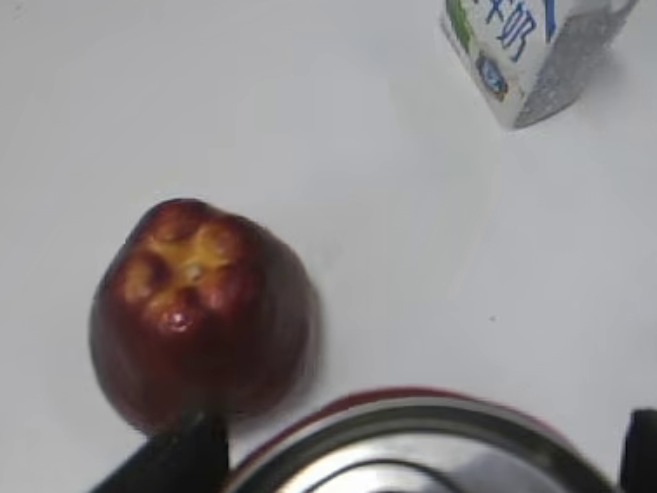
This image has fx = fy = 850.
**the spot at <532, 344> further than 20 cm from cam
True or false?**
True.

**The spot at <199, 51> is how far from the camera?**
About 37.3 cm.

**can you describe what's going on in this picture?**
a dark red apple sits on a plain white surface, with part of a printed carton at the top right. at the bottom there's a shiny round metal-looking object with a reddish edge, and dark gripper fingers on either side of it.

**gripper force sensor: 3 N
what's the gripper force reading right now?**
3 N

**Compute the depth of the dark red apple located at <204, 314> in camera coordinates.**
About 24.6 cm.

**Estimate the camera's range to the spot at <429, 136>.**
About 36.3 cm.

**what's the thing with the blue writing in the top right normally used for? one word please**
packaging

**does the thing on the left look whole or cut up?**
whole, not cut

